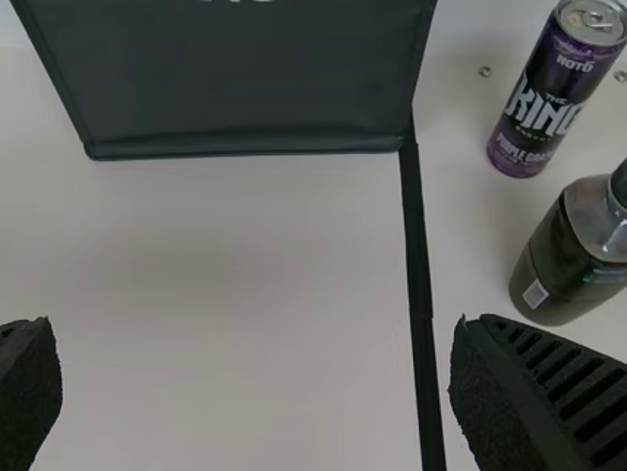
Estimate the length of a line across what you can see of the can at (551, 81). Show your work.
True span ≈ 5.2 cm
Endpoints: (526, 64), (584, 103)
Apparent span = √((584 − 526)² + (103 − 64)²) = 70 px
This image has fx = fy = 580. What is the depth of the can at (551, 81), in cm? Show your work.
Distance = focal length × true span / apparent span = 580 × 5.2 / 70 = 43.1 cm
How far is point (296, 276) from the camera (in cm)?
48.2
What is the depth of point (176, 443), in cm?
42.2
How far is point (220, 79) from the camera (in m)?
0.439
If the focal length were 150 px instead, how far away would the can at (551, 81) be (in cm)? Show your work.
Distance = focal length × true span / apparent span = 150 × 5.2 / 70 = 11.1 cm
